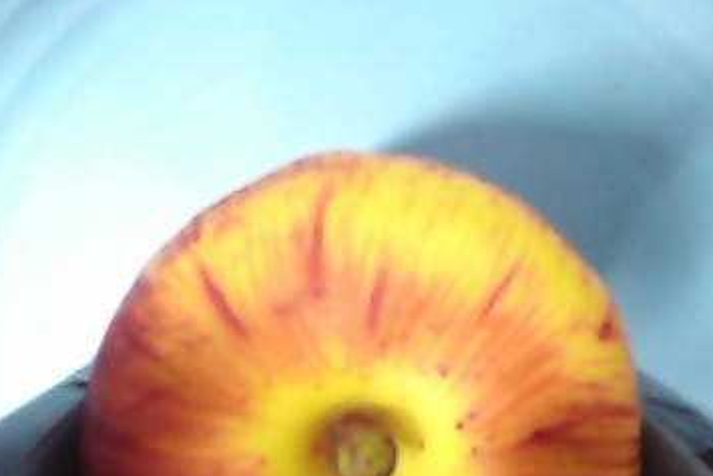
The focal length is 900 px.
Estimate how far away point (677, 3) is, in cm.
15.5
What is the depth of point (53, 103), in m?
0.165
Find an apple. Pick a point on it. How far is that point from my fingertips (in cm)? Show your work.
Where the fingertips would meet: at (356, 378), depth ≈ 13.4 cm
Apple: at (366, 402), depth ≈ 9.5 cm
Ahead = object depth − fingertip depth = 9.5 − 13.4 = -3.9 cm
Right of the fingertips ≈ 0.1 cm
Down from the fingertips ≈ -0.5 cm
Distance = √(ahead² + right² + down²) = √((-3.9)² + 0.1² + (-0.5)²) = 3.9 cm
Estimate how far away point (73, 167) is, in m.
0.165
